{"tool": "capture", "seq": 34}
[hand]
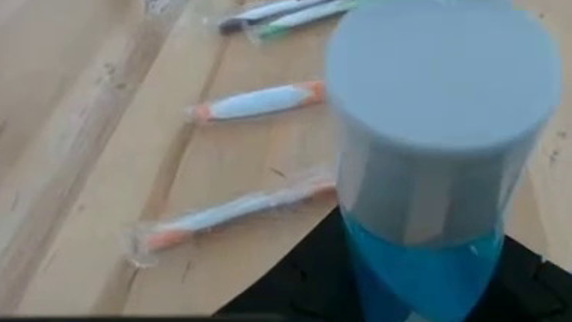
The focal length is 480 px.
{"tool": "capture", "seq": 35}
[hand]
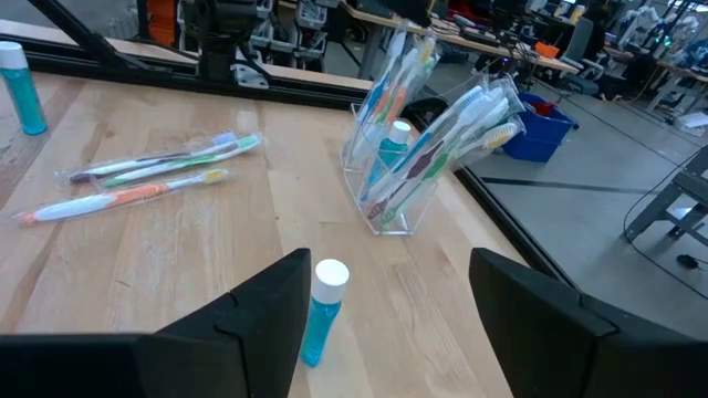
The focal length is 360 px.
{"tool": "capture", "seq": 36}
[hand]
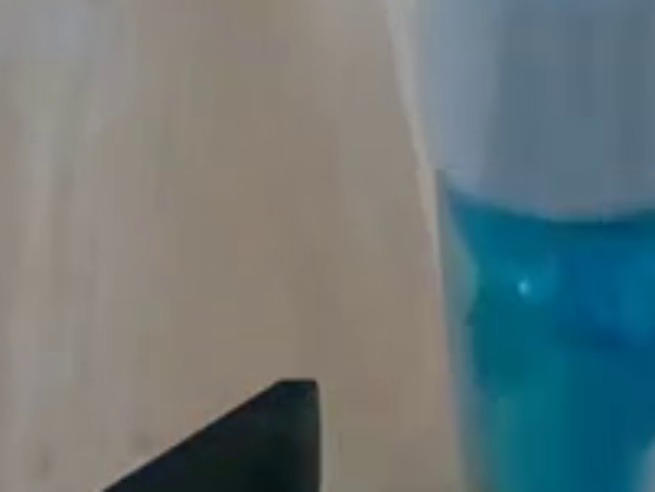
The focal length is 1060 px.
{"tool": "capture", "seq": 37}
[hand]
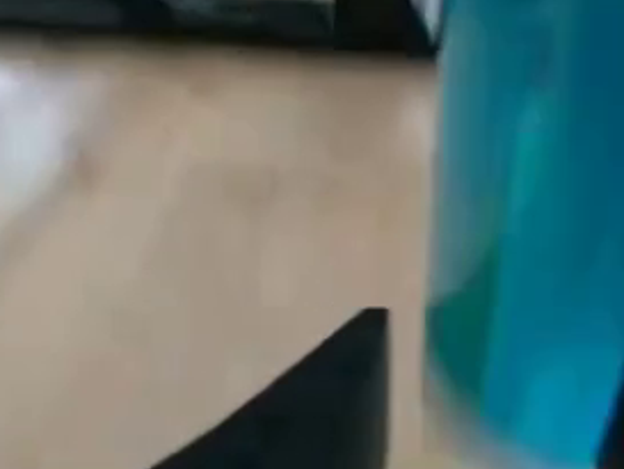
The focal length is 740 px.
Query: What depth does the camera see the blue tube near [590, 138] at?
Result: 64 mm.
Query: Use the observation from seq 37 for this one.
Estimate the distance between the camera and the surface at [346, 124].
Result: 390 mm.
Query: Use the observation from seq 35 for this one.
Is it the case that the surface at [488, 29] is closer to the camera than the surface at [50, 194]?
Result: No.
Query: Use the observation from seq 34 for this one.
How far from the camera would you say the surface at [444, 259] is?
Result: 60 mm.
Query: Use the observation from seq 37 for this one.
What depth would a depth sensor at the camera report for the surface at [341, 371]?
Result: 82 mm.
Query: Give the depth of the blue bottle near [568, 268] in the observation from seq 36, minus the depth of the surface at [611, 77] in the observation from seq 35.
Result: -4915 mm.
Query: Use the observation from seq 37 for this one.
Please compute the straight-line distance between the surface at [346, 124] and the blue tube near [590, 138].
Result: 330 mm.
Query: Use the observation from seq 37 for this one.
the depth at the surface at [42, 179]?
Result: 349 mm.
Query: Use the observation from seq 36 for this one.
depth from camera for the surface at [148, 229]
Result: 188 mm.
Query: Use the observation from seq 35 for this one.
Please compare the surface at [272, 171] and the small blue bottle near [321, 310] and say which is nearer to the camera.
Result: The small blue bottle near [321, 310].
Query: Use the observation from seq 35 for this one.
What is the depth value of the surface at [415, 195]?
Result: 391 mm.
